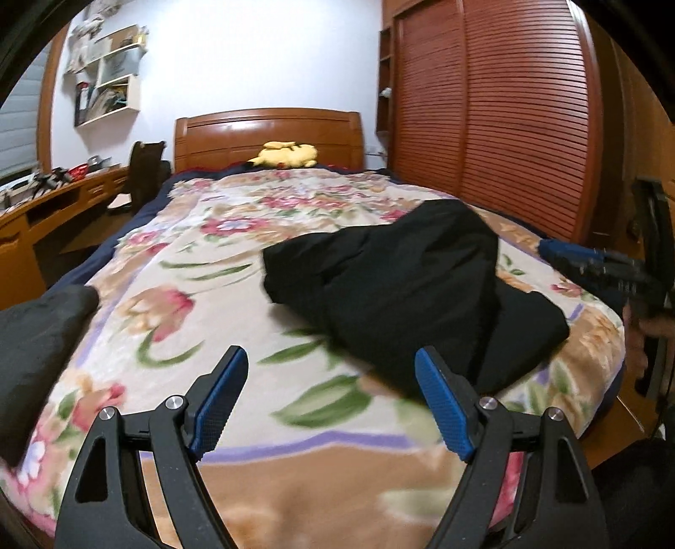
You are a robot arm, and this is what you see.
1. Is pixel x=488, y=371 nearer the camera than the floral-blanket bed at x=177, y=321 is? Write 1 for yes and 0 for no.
1
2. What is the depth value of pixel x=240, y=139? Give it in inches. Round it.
Estimated at 57 inches.
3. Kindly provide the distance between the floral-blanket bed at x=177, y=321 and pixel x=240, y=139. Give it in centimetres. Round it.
Straight line: 155 centimetres.
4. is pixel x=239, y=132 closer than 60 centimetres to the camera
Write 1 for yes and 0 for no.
0
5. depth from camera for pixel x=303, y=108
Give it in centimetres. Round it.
Estimated at 147 centimetres.
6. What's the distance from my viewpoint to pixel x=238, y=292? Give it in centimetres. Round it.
Approximately 38 centimetres.
